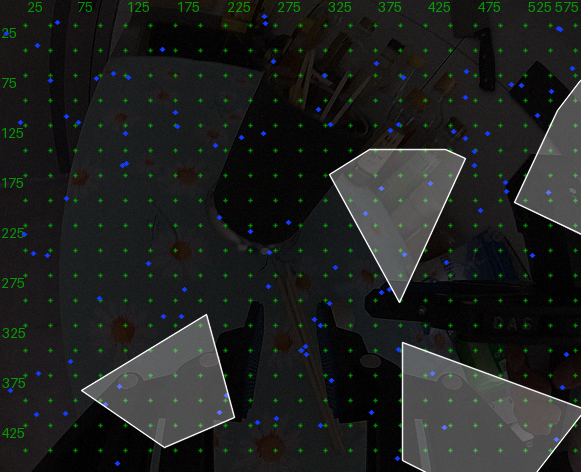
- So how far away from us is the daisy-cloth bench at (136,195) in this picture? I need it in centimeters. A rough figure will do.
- 27 centimetres
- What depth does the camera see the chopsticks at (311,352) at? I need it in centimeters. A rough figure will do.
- 25 centimetres
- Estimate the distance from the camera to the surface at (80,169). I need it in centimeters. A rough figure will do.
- 24 centimetres
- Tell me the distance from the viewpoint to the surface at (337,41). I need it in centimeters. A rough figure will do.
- 44 centimetres
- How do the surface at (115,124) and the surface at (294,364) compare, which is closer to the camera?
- the surface at (294,364)
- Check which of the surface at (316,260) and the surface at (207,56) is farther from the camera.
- the surface at (207,56)
